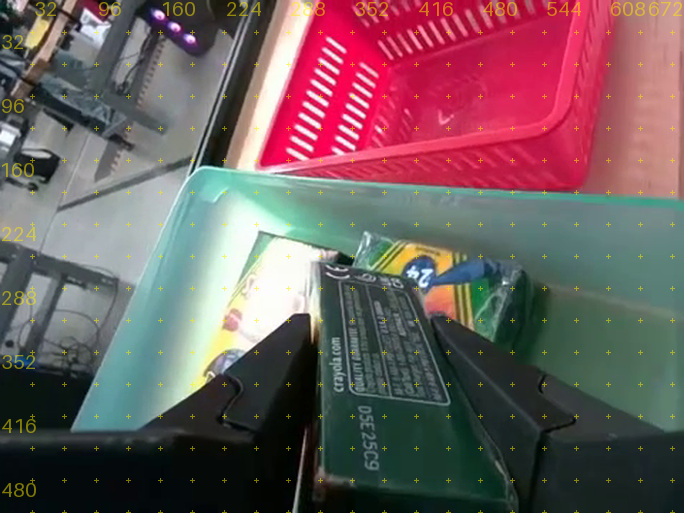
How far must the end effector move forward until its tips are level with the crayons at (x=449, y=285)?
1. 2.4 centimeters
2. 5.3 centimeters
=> 2
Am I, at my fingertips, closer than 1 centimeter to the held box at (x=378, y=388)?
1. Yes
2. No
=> 2
